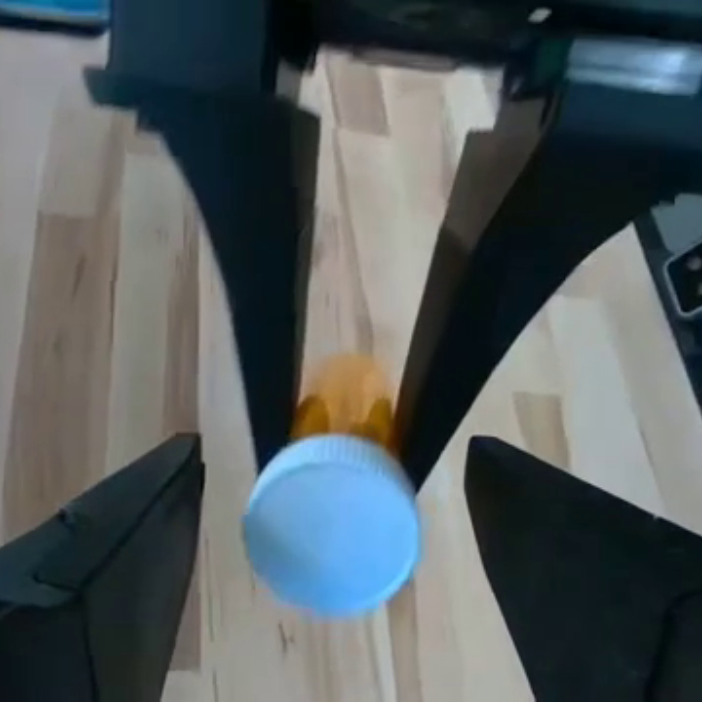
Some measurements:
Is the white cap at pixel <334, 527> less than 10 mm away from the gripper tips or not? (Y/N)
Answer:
N
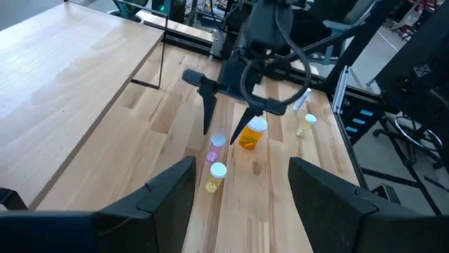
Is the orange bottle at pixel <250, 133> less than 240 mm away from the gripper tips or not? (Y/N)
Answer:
N
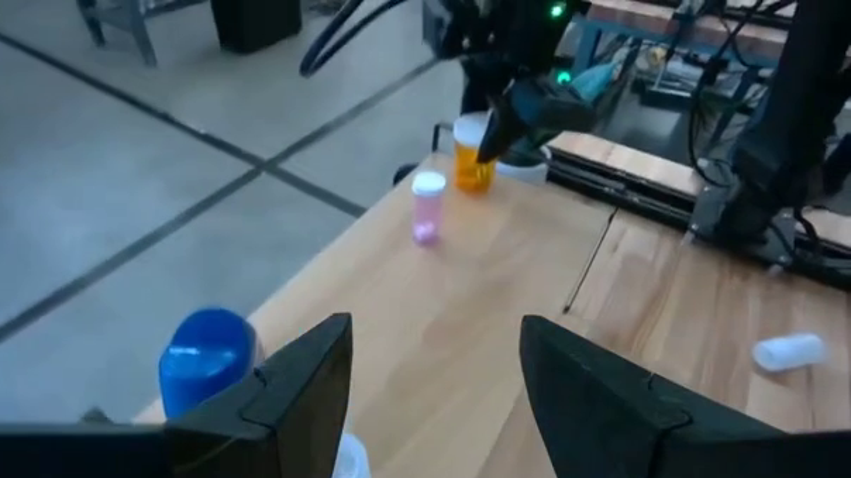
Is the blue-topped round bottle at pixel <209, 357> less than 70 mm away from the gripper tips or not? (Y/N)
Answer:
N
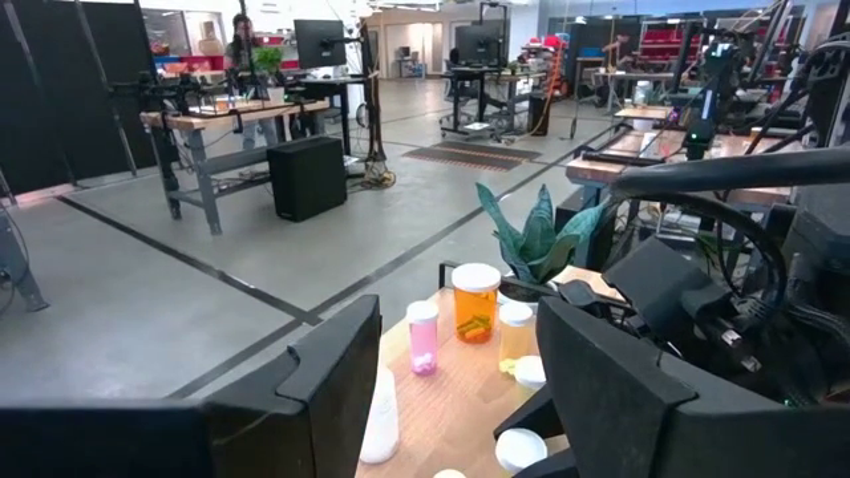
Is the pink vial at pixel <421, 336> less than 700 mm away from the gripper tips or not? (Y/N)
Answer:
Y
